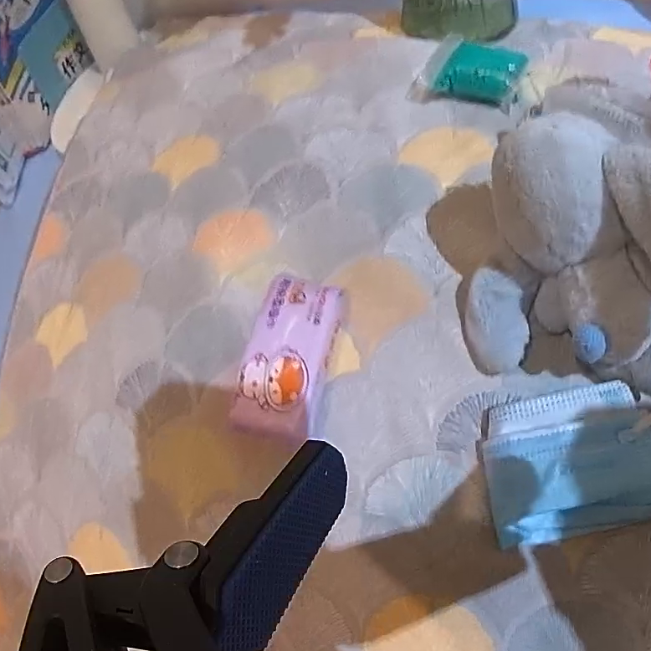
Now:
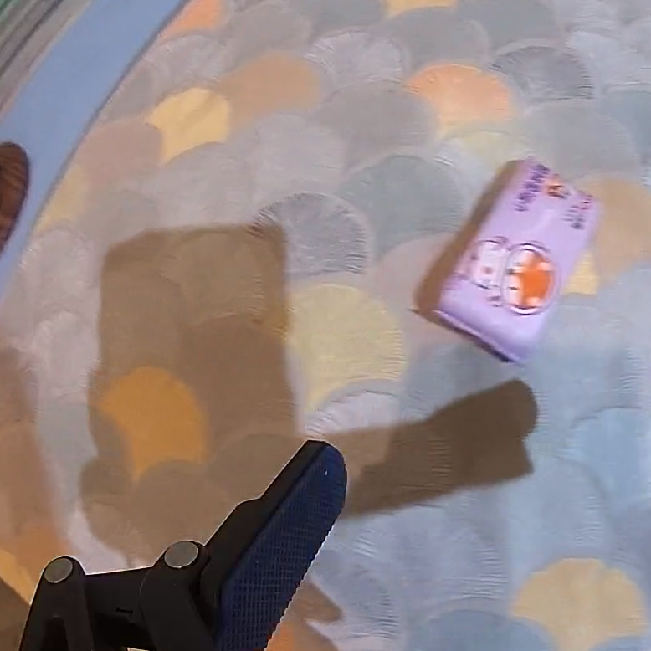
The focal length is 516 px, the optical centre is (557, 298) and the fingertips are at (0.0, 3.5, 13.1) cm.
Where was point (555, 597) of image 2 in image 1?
[400, 634]
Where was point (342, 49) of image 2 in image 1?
[145, 235]
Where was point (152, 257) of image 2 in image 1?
[67, 443]
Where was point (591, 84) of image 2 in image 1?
[328, 184]
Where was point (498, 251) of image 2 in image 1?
[258, 365]
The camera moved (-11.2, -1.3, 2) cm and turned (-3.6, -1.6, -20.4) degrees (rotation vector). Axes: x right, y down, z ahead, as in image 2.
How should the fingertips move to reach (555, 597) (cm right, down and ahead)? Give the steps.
In image 1: (400, 634)
Lens distortion: too large to triangulate
Estimated depth ≈ 18.1 cm
Right of the camera ≈ -0.1 cm
Down from the camera ≈ 11.9 cm
Offset = (right, down, depth) - fingertips = (-0.1, 11.9, 18.1) - (0.0, 3.5, 13.1) = (-0.1, 8.4, 5.0) cm
Between the fingers? no
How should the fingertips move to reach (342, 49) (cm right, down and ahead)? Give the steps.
In image 1: (145, 235)
Lens distortion: too large to triangulate
Estimated depth ≈ 23.6 cm
Right of the camera ≈ -11.5 cm
Down from the camera ≈ -13.3 cm
Offset = (right, down, depth) - fingertips = (-11.5, -13.3, 23.6) - (0.0, 3.5, 13.1) = (-11.5, -16.8, 10.5) cm
Between the fingers? no
